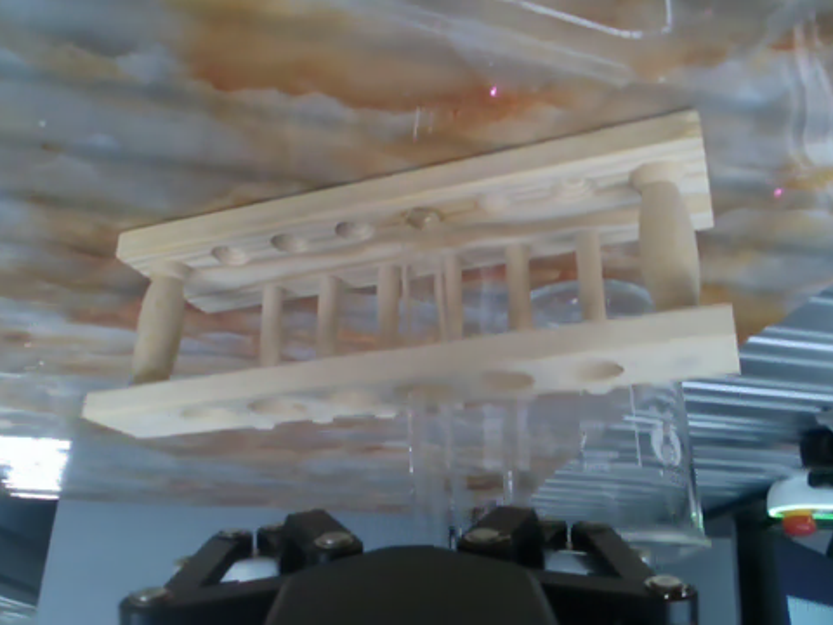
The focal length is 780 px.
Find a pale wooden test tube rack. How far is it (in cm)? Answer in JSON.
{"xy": [603, 188], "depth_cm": 28.0}
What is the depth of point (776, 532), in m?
0.824
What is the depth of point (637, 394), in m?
0.344
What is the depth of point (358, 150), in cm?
28.1
